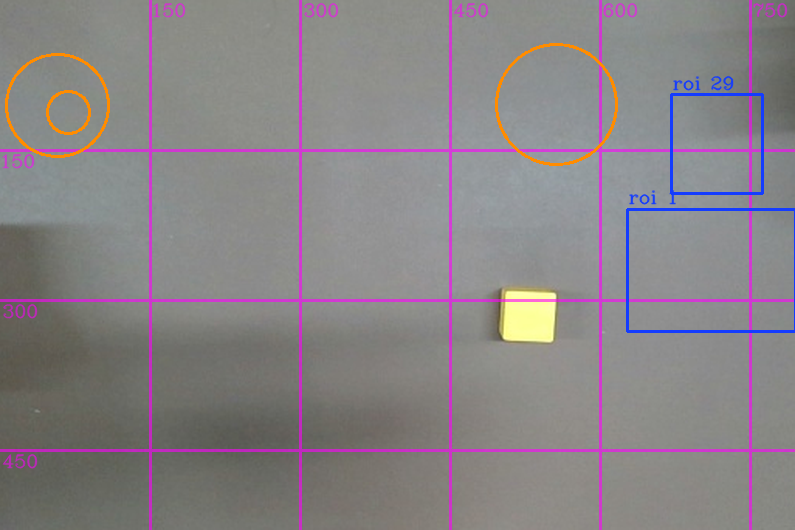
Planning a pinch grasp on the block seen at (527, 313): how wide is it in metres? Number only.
0.056
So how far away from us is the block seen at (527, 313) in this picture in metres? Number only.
0.590
